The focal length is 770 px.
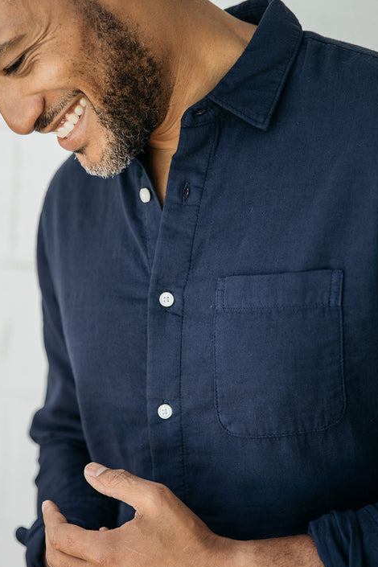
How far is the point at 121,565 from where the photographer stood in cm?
86

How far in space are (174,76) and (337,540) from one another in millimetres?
602

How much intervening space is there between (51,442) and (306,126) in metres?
0.65

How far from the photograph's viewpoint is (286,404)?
2.95 ft

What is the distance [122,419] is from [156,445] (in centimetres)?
9

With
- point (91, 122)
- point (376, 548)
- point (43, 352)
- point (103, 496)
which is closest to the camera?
point (376, 548)

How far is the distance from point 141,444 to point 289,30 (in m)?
0.57

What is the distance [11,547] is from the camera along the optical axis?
176 centimetres

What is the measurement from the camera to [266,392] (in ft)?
2.97

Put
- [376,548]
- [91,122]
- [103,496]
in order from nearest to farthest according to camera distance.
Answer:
1. [376,548]
2. [91,122]
3. [103,496]

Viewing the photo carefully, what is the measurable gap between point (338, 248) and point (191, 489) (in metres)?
0.36

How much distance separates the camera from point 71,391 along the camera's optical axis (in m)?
1.23

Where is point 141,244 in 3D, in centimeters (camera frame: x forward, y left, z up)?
(103, 6, 5)

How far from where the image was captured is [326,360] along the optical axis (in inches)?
35.0

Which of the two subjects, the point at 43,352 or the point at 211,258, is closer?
the point at 211,258

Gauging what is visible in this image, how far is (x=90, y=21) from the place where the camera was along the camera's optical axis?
934 millimetres

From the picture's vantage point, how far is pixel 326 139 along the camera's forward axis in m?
0.92

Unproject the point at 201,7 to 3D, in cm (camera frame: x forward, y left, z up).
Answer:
(101, -2, 37)

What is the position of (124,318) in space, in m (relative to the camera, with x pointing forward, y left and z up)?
(1.04, 0.09, -0.05)

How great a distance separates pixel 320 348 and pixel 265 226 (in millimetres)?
158

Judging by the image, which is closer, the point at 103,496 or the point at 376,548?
the point at 376,548

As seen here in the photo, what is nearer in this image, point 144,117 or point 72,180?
point 144,117

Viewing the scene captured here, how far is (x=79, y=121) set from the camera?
100 centimetres
